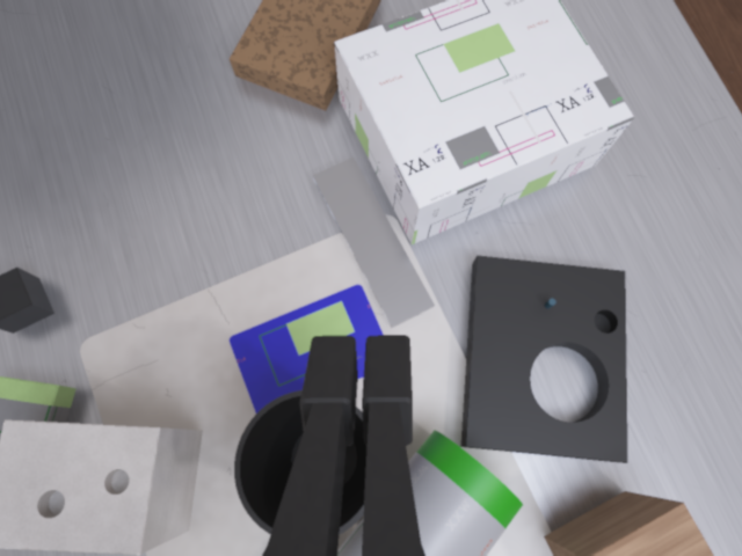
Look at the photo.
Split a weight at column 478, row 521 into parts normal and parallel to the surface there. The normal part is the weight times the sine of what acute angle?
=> 67 deg
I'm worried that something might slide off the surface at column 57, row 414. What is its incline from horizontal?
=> 90 deg
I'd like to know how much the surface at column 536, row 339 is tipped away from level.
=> 0 deg
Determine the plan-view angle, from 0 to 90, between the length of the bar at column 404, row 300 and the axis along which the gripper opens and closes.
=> 63 deg
